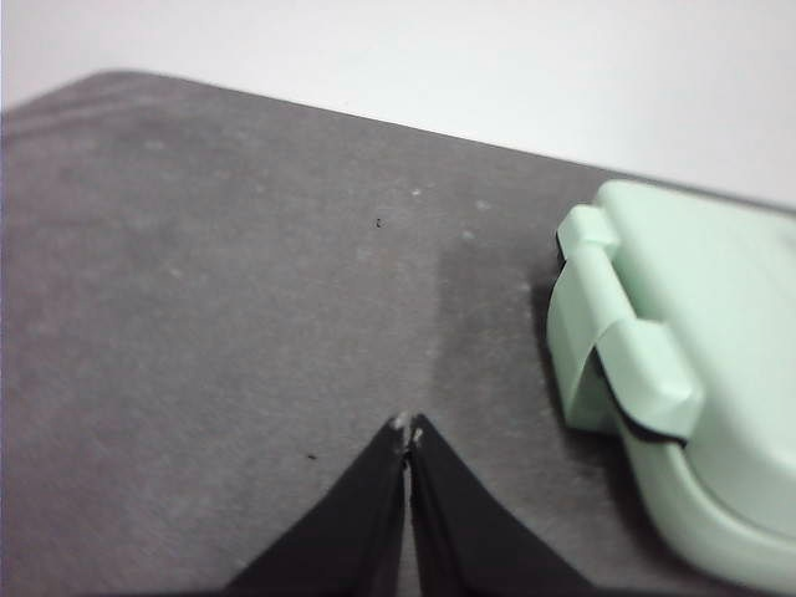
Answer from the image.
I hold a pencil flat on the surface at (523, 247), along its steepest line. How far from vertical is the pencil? 90°
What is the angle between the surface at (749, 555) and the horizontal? 83°
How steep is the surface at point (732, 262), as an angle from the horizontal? 1°
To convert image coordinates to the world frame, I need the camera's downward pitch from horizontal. 33°
